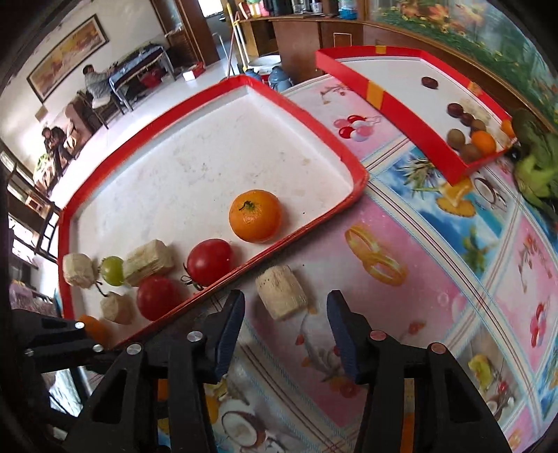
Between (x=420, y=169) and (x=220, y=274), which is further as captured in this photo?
(x=420, y=169)

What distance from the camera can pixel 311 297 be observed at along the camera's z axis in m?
0.133

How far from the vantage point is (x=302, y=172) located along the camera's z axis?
0.166 meters

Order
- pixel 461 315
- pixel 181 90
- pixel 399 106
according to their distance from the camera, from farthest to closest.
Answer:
pixel 181 90
pixel 399 106
pixel 461 315

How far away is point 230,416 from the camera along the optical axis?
4.15 inches

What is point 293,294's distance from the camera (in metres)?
0.116

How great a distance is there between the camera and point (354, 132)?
0.187 m

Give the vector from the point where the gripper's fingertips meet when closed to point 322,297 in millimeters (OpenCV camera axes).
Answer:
(23, 0, 3)

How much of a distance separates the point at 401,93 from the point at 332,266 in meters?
0.247

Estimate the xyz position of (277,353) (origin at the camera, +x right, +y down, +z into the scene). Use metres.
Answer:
(-0.005, 0.072, 0.122)

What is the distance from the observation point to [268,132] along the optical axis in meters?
0.186

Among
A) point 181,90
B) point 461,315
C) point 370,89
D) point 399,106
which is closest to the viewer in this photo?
point 461,315

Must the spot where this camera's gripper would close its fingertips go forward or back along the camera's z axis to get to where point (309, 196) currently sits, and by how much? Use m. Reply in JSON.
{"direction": "forward", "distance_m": 0.028}

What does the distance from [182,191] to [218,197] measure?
3.9 centimetres

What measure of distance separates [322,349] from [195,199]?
5.91 inches

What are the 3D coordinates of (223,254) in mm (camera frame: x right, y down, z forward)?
(-37, 9, 127)

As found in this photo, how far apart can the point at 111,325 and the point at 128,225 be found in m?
0.098

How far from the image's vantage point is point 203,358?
66 mm

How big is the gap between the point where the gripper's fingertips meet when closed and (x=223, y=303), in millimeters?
45

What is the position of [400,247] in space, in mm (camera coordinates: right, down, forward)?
(81, 5, 136)

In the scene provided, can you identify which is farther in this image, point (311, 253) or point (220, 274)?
point (311, 253)

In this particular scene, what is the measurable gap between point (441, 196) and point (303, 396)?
7.36 inches

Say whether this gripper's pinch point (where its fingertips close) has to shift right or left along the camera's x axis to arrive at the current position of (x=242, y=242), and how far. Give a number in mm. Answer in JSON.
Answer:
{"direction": "left", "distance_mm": 31}

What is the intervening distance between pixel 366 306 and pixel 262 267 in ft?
0.243

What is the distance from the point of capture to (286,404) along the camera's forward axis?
4.20 inches

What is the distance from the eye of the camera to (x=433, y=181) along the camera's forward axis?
15.3cm

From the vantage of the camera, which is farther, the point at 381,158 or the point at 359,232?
the point at 381,158
